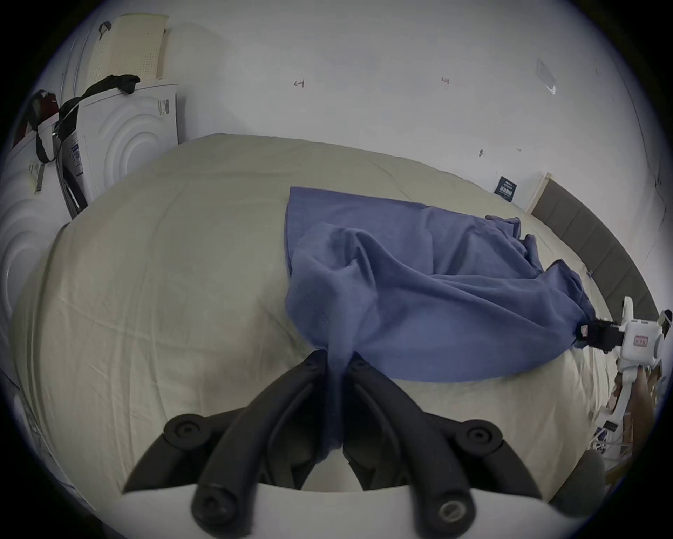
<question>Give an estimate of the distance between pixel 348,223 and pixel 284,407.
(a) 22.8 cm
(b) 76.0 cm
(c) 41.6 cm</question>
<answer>a</answer>
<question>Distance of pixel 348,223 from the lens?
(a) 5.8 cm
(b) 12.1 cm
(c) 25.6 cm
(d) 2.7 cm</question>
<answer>c</answer>
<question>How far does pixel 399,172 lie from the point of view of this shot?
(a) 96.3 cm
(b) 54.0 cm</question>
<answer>b</answer>
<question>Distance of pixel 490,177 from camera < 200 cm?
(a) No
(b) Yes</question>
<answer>b</answer>
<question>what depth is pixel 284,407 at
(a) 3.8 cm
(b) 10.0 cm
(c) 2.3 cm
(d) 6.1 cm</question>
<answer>d</answer>
